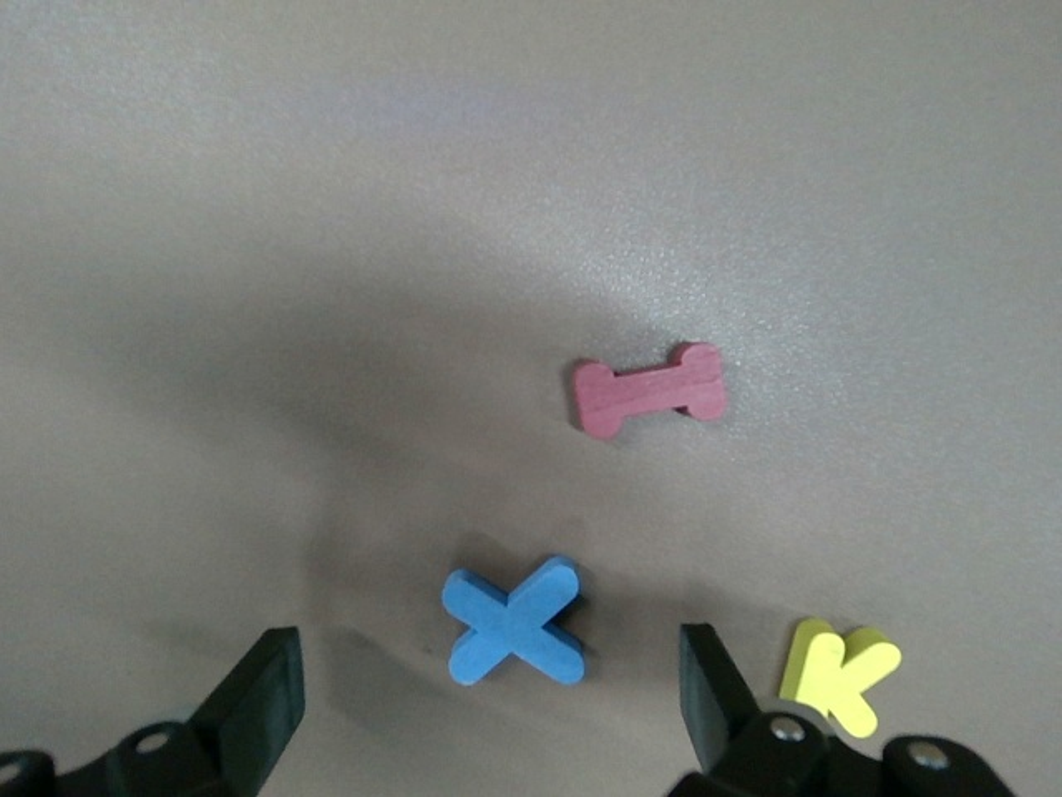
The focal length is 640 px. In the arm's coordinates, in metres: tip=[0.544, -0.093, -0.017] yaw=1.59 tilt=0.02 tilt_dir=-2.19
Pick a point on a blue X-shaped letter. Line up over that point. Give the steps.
Blue X-shaped letter: pixel (510, 623)
Going straight down, the gripper lands at: (492, 634)
Gap right in the picture ~ 0.005 m
Gap up in the picture ~ 0.011 m
Picture right, in the arm's axes = (cos(yaw), sin(yaw)) = (cos(1.59), sin(1.59)) = (-0.019, 1.000)
Picture up, in the arm's axes = (-sin(yaw), cos(yaw)) = (-1.000, -0.019)
Move = gap right * picture right + gap up * picture up = 0.005 * (-0.019, 1.000) + 0.011 * (-1.000, -0.019) = (-0.011, 0.005) m
Goal = tip + move = (0.544, -0.093) + (-0.011, 0.005) = (0.533, -0.088) m
Length of the move = sqrt((-0.011)**2 + 0.005**2) = 0.012 m
Lined up before the move (within 0.02 m)? 0.012 < 0.02, so yes
